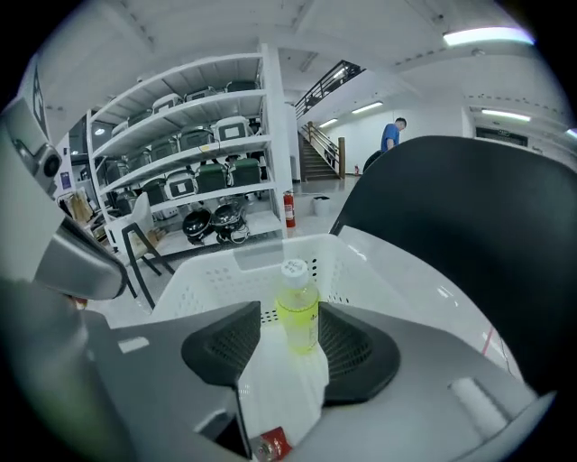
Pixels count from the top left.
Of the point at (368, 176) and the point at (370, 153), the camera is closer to the point at (368, 176).
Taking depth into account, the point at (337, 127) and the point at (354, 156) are 64.7 inches apart.
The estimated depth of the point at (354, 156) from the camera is 172.3 inches.
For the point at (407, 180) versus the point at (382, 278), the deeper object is the point at (407, 180).
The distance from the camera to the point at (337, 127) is 182.8 inches.
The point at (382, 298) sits 4.7 inches from the camera.
